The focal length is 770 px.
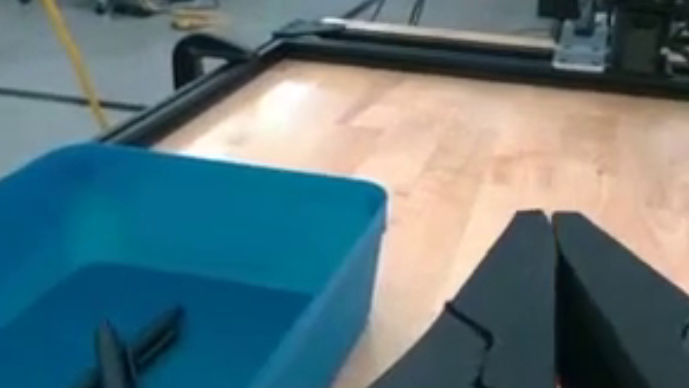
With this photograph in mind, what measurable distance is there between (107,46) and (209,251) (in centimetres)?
359.8

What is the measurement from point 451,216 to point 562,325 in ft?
1.398

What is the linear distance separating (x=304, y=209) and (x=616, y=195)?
0.240m

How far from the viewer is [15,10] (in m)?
4.432

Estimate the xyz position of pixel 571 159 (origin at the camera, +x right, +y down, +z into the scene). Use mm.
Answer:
(177, -26, 580)

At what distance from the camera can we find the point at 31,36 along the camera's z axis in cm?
397.0

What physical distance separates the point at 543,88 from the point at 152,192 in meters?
0.426

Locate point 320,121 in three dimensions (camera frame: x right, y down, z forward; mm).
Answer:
(-18, -62, 660)

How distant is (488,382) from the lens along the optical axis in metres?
0.061

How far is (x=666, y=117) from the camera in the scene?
0.661 metres

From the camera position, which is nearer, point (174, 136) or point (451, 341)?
point (451, 341)

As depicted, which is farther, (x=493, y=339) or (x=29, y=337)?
(x=29, y=337)

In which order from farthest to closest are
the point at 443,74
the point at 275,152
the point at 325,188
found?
the point at 443,74 → the point at 275,152 → the point at 325,188

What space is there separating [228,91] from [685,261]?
1.430 ft

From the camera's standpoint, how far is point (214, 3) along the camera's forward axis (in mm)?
4374

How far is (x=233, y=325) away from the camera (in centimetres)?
41.0

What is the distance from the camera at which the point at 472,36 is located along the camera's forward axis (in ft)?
2.943

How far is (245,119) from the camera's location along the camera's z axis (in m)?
0.667

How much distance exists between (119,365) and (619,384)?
32.3 cm

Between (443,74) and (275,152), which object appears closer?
(275,152)

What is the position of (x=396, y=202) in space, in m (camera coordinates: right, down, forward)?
(0.037, 0.005, 0.528)

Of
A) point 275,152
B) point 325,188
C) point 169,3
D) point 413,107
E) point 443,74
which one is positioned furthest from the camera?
point 169,3

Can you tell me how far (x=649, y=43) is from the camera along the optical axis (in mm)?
704
